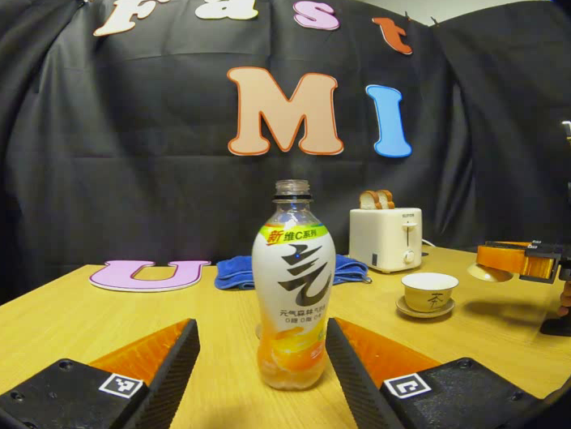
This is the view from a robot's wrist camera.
1. Given a maximum jaw aperture of 12cm, is the bottle at (291, 253) narrow enough to be grasped between the jaws? (Y/N)
Y
2. Seen from the wrist camera, is moving the toaster at (385, 234) toward the bottle at (291, 253) a move to the right or to the left?
Left
3. For the white teacup at (428, 285) to end up at the bottle at (291, 253), does it shift right or left?
Left
4. does moving the bottle at (291, 253) to the white teacup at (428, 285) mean bringing it closer to the camera or farther from the camera?
Farther
5. Toward the toaster at (385, 234): does the bottle at (291, 253) go closer to the camera or farther from the camera?
Farther
